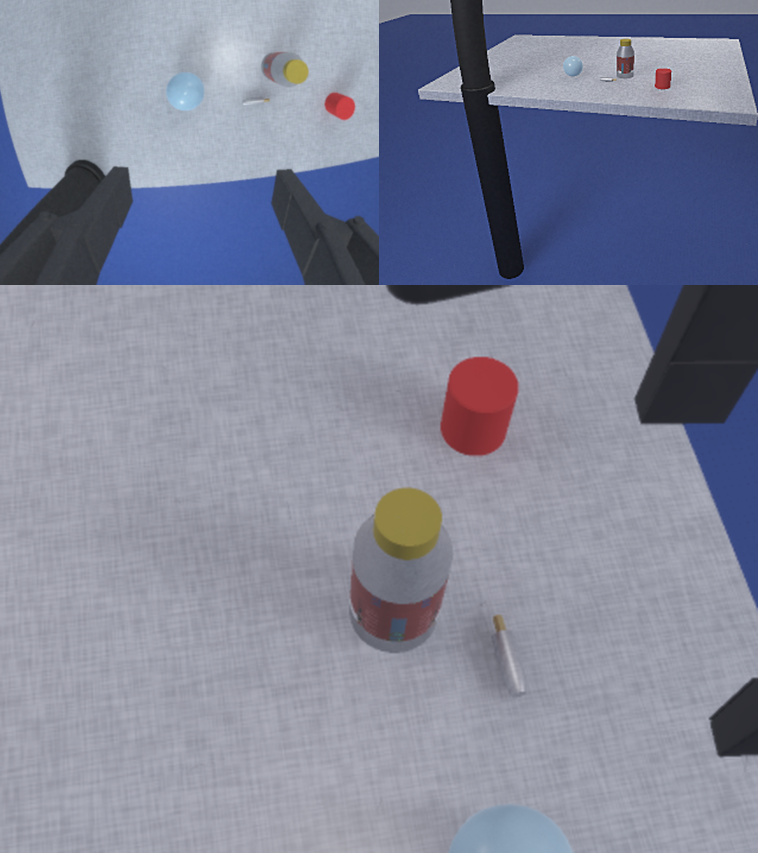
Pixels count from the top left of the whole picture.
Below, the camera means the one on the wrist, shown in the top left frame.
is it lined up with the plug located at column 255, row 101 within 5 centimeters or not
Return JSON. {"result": false}
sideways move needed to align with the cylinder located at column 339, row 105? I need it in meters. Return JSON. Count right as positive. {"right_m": 0.216}
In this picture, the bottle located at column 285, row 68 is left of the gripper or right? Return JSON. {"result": "right"}
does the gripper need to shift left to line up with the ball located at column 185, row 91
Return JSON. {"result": true}
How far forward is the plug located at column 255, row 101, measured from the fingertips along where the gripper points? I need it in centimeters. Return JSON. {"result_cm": 25.4}
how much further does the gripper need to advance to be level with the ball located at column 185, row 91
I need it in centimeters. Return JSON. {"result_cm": 21.0}
